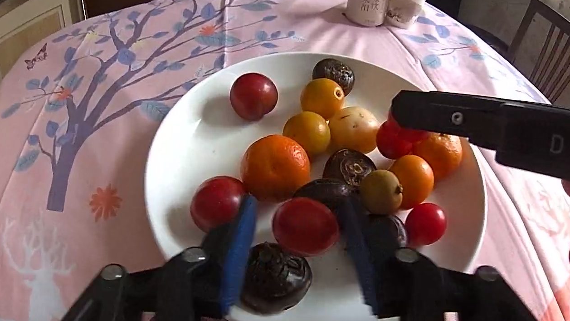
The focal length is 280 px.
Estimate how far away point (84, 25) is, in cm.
38.8
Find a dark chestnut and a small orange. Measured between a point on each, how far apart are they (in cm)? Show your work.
Dark chestnut: at (279, 276), depth ≈ 13.1 cm
Small orange: at (274, 165), depth ≈ 17.0 cm
Offset in the image plane ≈ 5.5 cm
Depth offset = 17.0 − 13.1 = 3.9 cm
Total distance = √(offset in the image plane² + depth offset²) = √(5.5² + 3.9²) = 6.7 cm
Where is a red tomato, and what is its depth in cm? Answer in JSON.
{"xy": [304, 227], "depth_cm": 11.9}
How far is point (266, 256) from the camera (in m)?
0.14
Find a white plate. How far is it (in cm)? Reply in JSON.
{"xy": [201, 141], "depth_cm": 21.8}
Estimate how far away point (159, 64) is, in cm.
31.5
